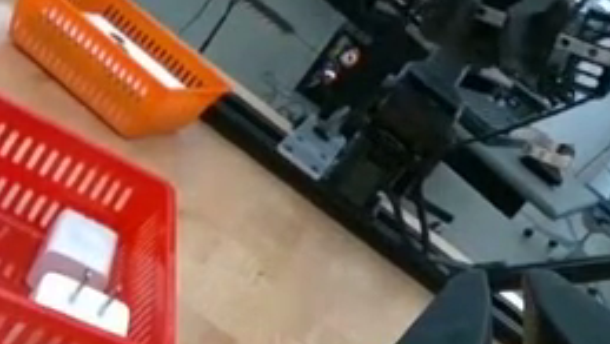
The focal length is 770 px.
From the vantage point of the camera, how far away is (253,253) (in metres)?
0.571

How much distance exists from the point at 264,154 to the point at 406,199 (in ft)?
0.480

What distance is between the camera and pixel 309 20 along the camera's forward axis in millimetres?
3695

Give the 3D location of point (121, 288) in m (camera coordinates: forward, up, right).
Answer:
(0.398, -0.058, -0.089)

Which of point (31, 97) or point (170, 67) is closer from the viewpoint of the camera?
point (31, 97)

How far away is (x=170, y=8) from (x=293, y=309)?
123.66 inches

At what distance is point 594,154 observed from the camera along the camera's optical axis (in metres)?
3.881

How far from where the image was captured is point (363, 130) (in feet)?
2.418

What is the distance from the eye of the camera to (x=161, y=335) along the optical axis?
1.086 ft

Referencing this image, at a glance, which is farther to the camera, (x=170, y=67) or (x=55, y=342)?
(x=170, y=67)

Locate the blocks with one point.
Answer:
[78, 269]

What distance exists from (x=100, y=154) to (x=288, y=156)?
1.055 ft

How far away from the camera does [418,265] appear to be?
0.728 meters

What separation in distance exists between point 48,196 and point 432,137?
0.383m

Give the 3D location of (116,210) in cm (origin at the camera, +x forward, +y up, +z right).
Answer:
(43.2, -2.1, -9.9)

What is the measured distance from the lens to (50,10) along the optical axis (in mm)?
599

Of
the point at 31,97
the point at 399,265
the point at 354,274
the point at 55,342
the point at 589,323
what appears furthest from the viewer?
the point at 399,265

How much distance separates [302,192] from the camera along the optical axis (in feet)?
2.393
